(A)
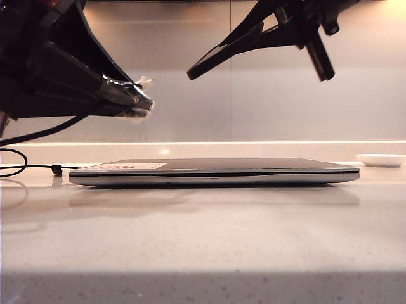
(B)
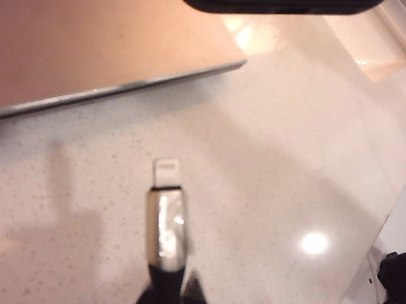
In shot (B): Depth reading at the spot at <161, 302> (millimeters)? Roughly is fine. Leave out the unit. 84
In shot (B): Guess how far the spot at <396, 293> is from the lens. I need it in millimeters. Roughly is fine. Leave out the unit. 382
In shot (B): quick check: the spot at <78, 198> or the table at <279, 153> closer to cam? spot at <78, 198>
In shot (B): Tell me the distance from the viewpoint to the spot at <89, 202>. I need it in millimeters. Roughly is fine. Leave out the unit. 184
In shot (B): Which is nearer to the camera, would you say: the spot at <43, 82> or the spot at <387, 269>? spot at <43, 82>
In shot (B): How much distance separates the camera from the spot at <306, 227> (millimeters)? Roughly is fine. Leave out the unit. 281
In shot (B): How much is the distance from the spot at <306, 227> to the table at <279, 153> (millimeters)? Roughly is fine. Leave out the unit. 67
